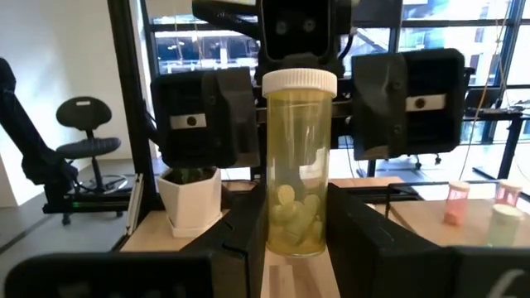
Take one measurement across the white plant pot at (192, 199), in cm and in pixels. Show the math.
Real span: about 12.5 cm
Opposite edges: (163, 203), (220, 202)
Apparent span = sqrt((220 - 163)^2 + (203 - 202)^2) = 57 px
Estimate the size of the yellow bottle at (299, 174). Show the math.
Real span: about 6.4 cm
Opposite edges: (299, 69), (299, 256)
Apparent span = 256 - 69 = 187 px
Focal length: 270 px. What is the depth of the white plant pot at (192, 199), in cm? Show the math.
Distance = focal length * real span / apparent span = 270 * 12.5 / 57 = 59.2 cm
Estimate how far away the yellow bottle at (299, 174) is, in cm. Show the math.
Distance = focal length * real span / apparent span = 270 * 6.4 / 187 = 9.2 cm
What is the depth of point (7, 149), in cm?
243.1
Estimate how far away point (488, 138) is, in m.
3.629
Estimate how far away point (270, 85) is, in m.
0.092
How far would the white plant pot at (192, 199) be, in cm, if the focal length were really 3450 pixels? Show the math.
Distance = focal length * real span / apparent span = 3450 * 12.5 / 57 = 756.6 cm
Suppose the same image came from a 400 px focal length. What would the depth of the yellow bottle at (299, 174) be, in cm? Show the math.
Distance = focal length * real span / apparent span = 400 * 6.4 / 187 = 13.7 cm
